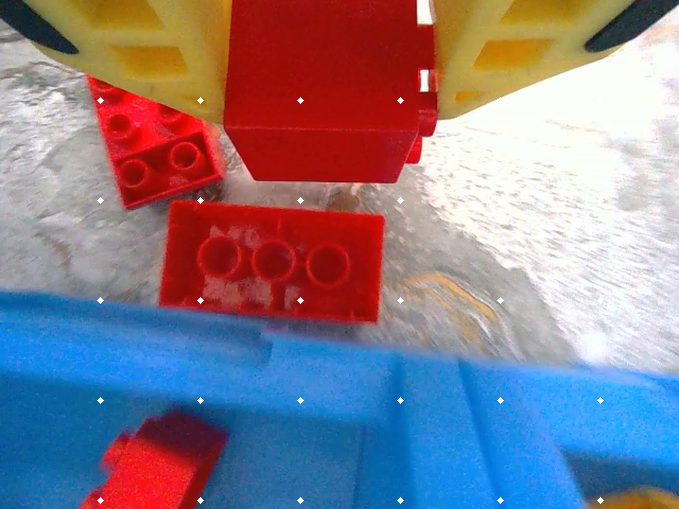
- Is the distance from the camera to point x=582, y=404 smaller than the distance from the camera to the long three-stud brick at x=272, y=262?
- Yes
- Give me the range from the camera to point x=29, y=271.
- 14.3 cm
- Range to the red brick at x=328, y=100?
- 7.9 cm
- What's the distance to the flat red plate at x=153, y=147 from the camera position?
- 12.8 cm
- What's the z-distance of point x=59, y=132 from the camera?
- 14.9 cm
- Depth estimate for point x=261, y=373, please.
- 8.5 cm
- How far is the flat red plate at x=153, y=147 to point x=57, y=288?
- 6.2 cm
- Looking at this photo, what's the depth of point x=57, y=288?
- 14.3 cm
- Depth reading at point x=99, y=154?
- 14.8 cm
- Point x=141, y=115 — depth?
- 13.0 cm
